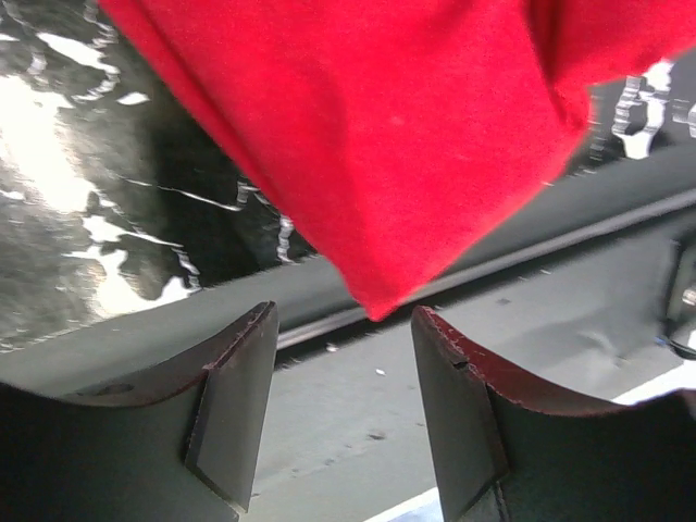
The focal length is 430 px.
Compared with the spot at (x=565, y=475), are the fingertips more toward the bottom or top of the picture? top
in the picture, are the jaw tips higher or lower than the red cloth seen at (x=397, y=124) lower
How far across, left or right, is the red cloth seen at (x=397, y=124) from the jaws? 1.6 centimeters right
